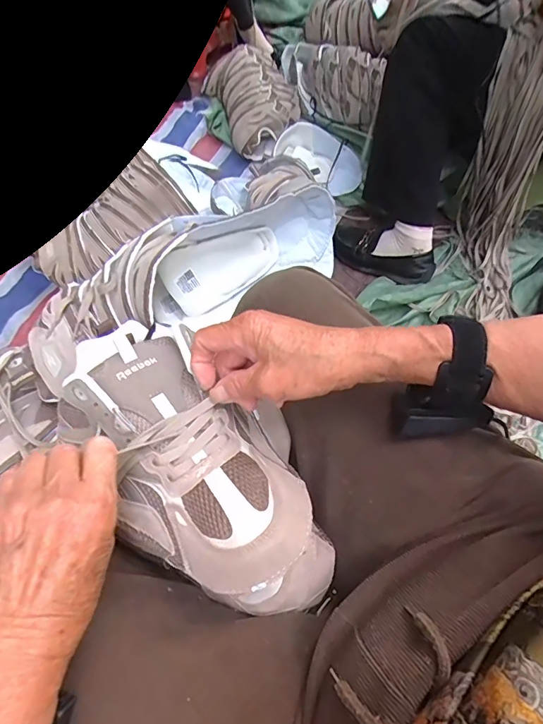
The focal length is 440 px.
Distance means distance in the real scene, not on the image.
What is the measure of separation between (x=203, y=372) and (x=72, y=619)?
174 mm

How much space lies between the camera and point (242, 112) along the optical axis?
116.7 centimetres

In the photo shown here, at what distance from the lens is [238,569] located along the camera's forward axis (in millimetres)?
298

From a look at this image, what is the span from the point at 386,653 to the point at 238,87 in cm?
132.9

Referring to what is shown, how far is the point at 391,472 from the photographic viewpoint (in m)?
0.359

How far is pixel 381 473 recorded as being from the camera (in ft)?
1.190

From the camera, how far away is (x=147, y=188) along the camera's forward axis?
2.963ft

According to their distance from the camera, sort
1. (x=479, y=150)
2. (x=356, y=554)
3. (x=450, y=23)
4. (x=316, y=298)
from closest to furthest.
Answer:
(x=356, y=554)
(x=316, y=298)
(x=450, y=23)
(x=479, y=150)

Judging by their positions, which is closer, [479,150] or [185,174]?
[479,150]

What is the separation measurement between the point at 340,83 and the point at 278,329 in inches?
47.82

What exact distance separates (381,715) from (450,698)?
3.9 centimetres

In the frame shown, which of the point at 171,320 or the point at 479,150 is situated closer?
the point at 171,320

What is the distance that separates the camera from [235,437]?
13.81 inches

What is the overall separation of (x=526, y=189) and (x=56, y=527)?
98.5cm

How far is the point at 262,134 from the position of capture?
1.157 metres

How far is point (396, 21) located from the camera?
2.831 feet

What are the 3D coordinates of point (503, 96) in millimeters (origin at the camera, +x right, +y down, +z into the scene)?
(403, -462, 769)

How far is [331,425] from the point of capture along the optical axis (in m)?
0.377

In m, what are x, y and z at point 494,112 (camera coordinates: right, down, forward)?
(0.399, -0.445, 0.789)

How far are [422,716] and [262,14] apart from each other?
2072 millimetres

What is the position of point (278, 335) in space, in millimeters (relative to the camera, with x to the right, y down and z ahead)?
(5, -18, 301)

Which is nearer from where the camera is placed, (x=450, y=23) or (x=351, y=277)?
(x=450, y=23)

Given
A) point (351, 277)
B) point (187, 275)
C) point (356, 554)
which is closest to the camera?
point (356, 554)
